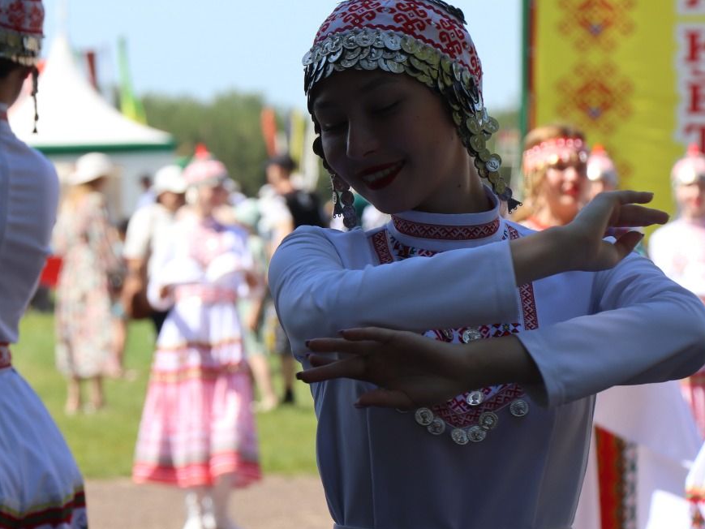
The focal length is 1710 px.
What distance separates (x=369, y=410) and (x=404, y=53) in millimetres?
516

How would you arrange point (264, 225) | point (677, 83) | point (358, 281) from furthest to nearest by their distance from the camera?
point (264, 225), point (677, 83), point (358, 281)

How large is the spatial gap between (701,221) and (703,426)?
1016 mm

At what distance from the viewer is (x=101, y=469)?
11029 mm

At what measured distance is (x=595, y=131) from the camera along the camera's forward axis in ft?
21.8

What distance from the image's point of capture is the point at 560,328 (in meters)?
2.29

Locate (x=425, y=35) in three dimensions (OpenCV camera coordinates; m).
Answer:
(0.11, -0.33, 2.47)

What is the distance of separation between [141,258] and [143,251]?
0.09 meters

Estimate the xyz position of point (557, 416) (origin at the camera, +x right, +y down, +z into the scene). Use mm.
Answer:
(297, 220, 2498)

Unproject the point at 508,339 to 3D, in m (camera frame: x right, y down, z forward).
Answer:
(0.21, 0.10, 2.27)

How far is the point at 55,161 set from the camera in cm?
2627

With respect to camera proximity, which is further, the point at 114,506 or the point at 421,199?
the point at 114,506

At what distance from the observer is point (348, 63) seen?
95.2 inches

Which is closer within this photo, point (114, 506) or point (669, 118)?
point (669, 118)

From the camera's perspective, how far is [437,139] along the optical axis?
97.8 inches

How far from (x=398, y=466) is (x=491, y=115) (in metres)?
0.58

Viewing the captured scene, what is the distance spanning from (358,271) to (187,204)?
27.9ft

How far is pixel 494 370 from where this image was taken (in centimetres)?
224

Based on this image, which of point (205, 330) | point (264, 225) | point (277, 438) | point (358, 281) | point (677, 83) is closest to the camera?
point (358, 281)

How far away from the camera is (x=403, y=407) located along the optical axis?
7.39 feet

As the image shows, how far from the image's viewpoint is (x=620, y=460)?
19.5ft

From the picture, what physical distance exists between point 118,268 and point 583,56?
9026mm

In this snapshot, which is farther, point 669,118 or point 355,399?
point 669,118
